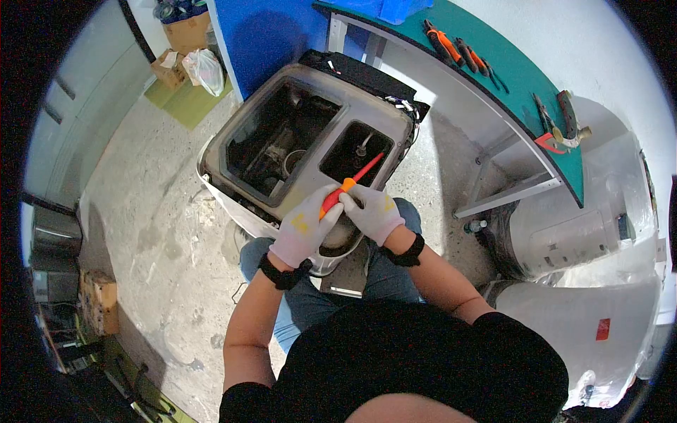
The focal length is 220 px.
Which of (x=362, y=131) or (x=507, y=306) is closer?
(x=362, y=131)

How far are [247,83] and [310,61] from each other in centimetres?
17.6

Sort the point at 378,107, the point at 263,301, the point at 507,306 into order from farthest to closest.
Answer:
1. the point at 507,306
2. the point at 378,107
3. the point at 263,301

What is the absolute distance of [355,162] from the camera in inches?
19.46

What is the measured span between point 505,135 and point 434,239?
0.97 m

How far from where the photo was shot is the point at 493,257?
1.03 meters

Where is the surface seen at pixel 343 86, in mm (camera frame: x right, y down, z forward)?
(-26, -338, 464)

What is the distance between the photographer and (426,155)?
1.17 m

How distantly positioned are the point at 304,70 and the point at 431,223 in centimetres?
93.2

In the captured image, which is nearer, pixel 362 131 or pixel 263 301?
pixel 263 301

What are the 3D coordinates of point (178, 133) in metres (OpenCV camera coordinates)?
(-1.084, -0.553, 0.933)

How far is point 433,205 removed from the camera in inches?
44.23

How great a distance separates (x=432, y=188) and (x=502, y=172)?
2.079 ft

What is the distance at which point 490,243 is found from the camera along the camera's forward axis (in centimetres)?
103.9

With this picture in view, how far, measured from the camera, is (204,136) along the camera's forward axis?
958 mm

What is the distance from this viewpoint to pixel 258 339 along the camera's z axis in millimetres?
280

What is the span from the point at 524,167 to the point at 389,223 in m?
1.60

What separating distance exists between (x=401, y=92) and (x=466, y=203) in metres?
0.88

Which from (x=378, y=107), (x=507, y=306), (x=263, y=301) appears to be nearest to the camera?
(x=263, y=301)

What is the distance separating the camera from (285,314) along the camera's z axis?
48.1 cm

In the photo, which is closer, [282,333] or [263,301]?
[263,301]

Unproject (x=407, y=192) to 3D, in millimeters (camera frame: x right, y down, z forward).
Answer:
(274, -158, 1102)

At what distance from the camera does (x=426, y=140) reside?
116.6 centimetres
